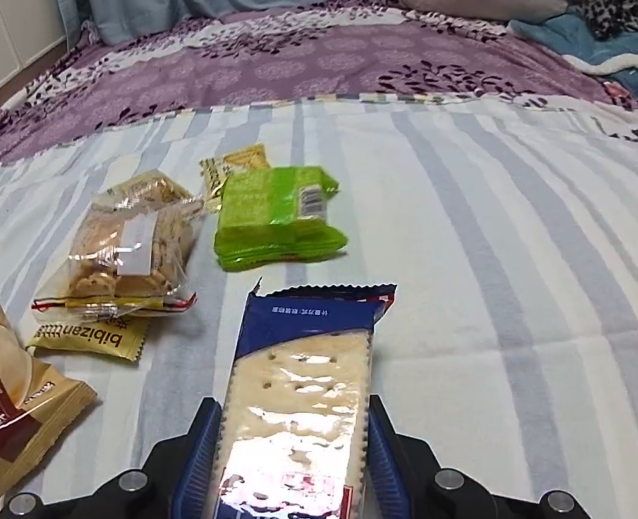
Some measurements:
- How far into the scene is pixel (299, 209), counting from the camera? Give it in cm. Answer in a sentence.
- Measured from the camera, pixel (299, 209) is 20.0 centimeters away.
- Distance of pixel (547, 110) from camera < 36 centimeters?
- Nope.
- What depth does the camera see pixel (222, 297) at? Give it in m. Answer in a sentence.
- Looking through the camera, pixel (222, 297) is about 0.194 meters away.
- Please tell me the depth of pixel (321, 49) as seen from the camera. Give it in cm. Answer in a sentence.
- Pixel (321, 49) sits 74.4 centimeters from the camera.
